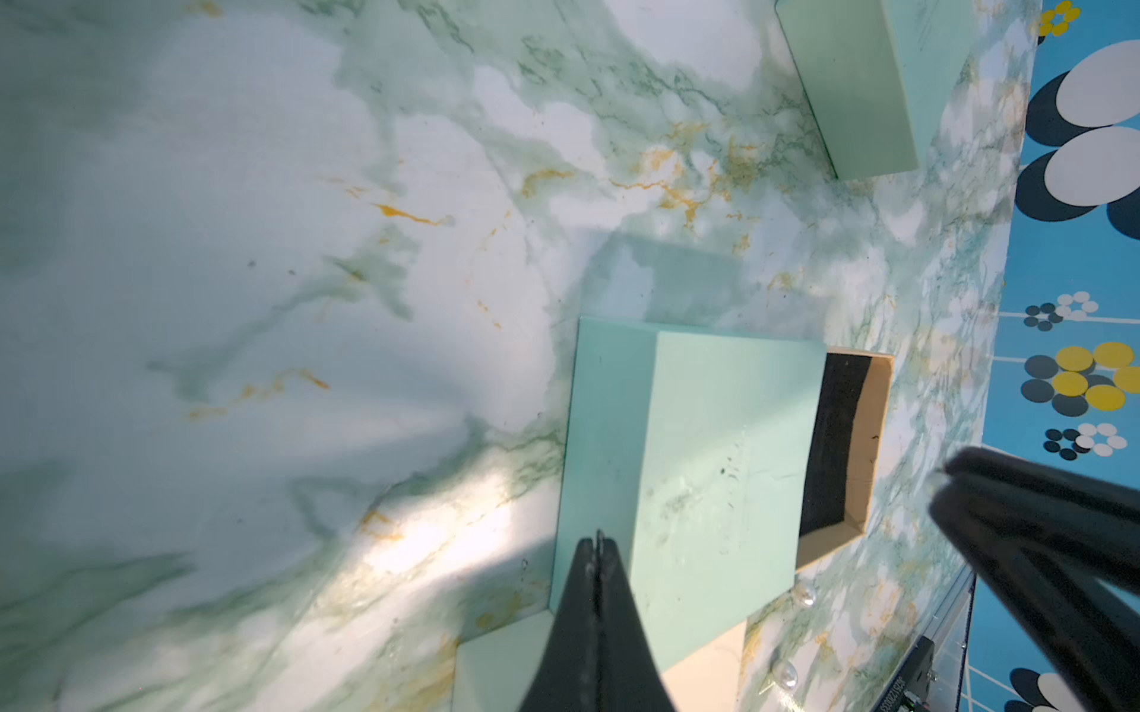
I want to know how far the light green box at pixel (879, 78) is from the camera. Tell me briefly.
It's about 6.5 inches away.

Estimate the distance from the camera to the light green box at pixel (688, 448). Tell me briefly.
That's 4.5 inches.

